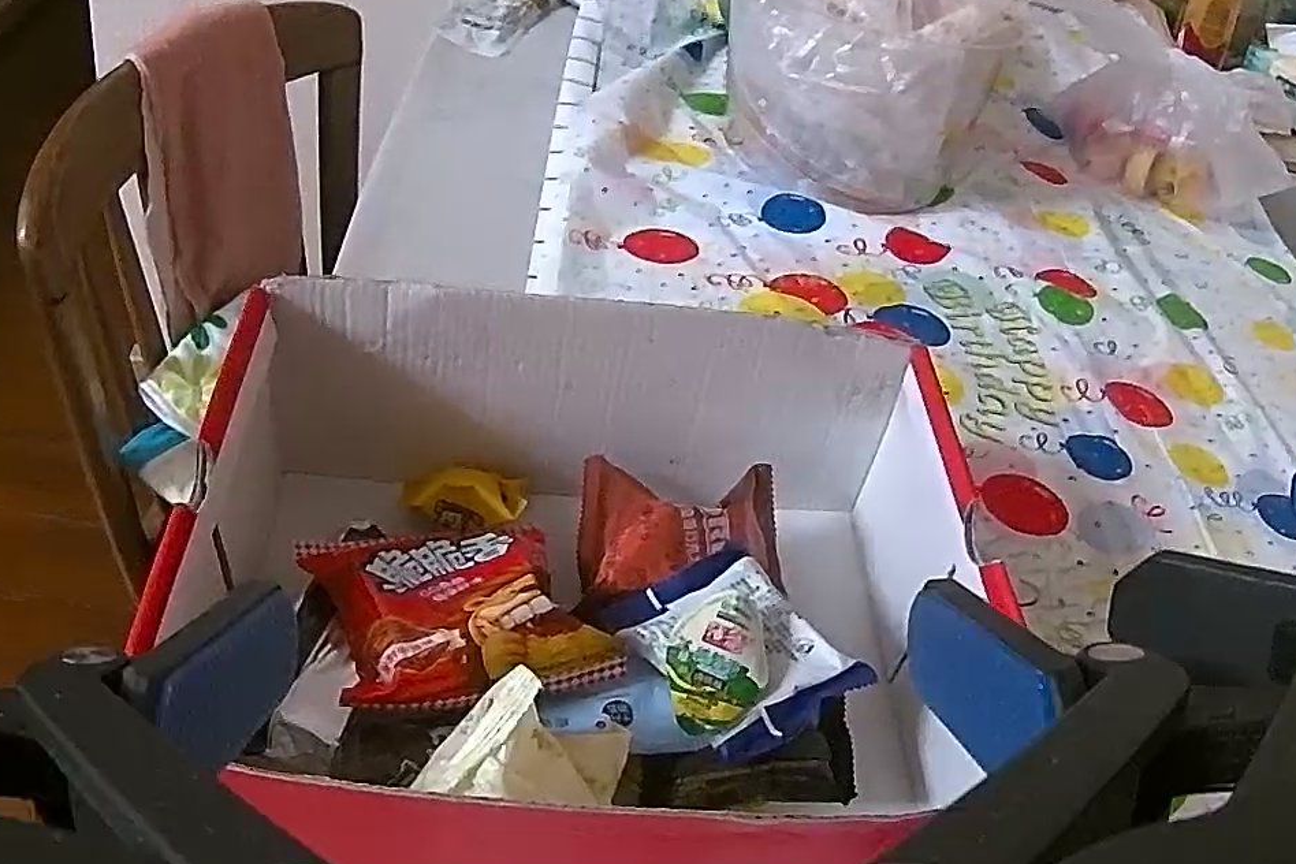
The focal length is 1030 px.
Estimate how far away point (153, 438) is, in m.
0.735
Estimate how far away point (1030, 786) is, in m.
0.069
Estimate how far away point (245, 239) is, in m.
0.836
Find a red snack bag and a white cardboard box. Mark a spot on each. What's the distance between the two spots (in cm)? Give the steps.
Red snack bag: pixel (633, 537), depth ≈ 39.3 cm
White cardboard box: pixel (353, 390), depth ≈ 42.2 cm
Offset across the image ≈ 12.9 cm
Depth offset = 42.2 - 39.3 = 2.9 cm
Total distance = sqrt(offset across the image^2 + depth offset^2) = sqrt(12.9^2 + 2.9^2) = 13.2 cm
